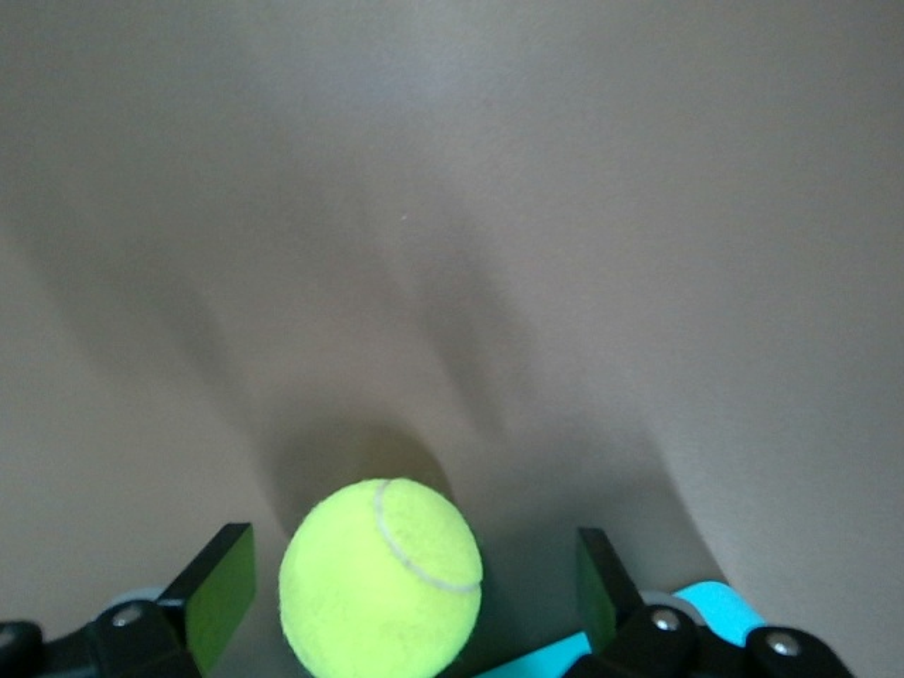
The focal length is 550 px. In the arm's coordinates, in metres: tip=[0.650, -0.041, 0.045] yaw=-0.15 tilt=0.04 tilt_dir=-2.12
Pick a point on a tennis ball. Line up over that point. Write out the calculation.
Tennis ball: pixel (382, 577)
Spot straight below the gripper: (419, 540)
Gap right in the image: about -0.009 m
Gap up in the image: about 0.000 m
Image right, in the arm's axes = (cos(yaw), sin(yaw)) = (cos(-0.15), sin(-0.15)) = (0.989, -0.149)
Image up, in the arm's axes = (-sin(yaw), cos(yaw)) = (0.149, 0.989)
Move = gap right * image right + gap up * image up = -0.009 * (0.989, -0.149) + 0.000 * (0.149, 0.989) = (-0.009, 0.001) m
New position = tip + move = (0.650, -0.041) + (-0.009, 0.001) = (0.641, -0.040) m
Distance to move = sqrt((-0.009)^2 + 0.001^2) = 0.009 m
Lined up before moving (within 0.02 m)? 0.009 < 0.02, so yes
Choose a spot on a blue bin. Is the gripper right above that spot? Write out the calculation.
Blue bin: pixel (715, 609)
Spot straight below the gripper: (419, 540)
Gap right in the image: about 0.105 m
Gap up in the image: about -0.044 m
Image right, in the arm's axes = (cos(yaw), sin(yaw)) = (cos(-0.15), sin(-0.15)) = (0.989, -0.149)
Image up, in the arm's axes = (-sin(yaw), cos(yaw)) = (0.149, 0.989)
Move = gap right * image right + gap up * image up = 0.105 * (0.989, -0.149) + (-0.044) * (0.149, 0.989) = (0.097, -0.059) m
New position = tip + move = (0.650, -0.041) + (0.097, -0.059) = (0.747, -0.100) m
Distance to move = sqrt(0.097^2 + (-0.059)^2) = 0.114 m
Lined up (within 0.02 m)? 0.114 >= 0.02, so no
